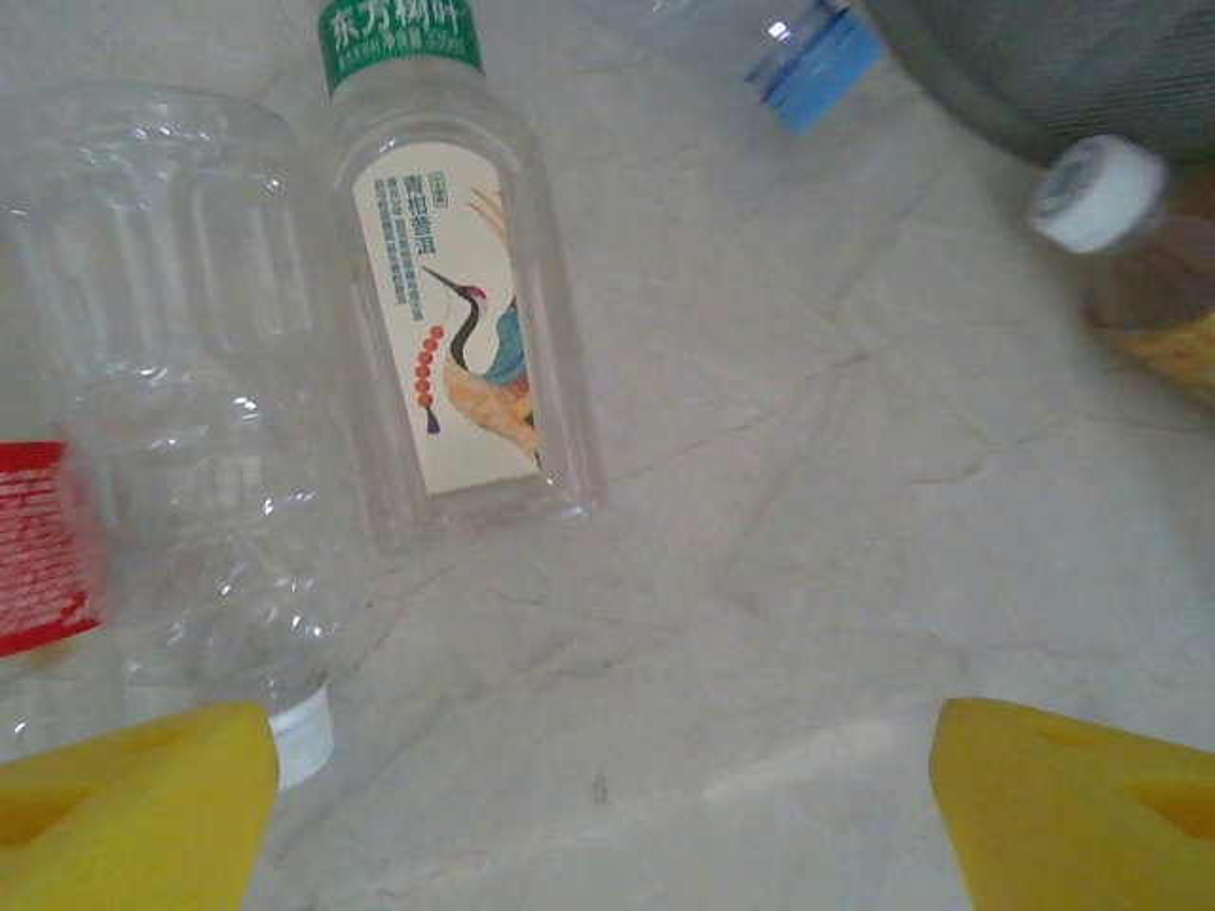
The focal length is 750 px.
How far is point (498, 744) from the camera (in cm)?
22.2
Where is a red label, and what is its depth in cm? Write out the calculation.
Position in the image: (44, 596)
Opposite edges: (49, 443), (49, 642)
Apparent size = 642 - 443 = 199 px
True size ~ 4.4 cm
Depth = focal length * true size / apparent size = 750 * 4.4 / 199 = 16.6 cm
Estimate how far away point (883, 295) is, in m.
0.244
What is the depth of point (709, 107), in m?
0.236
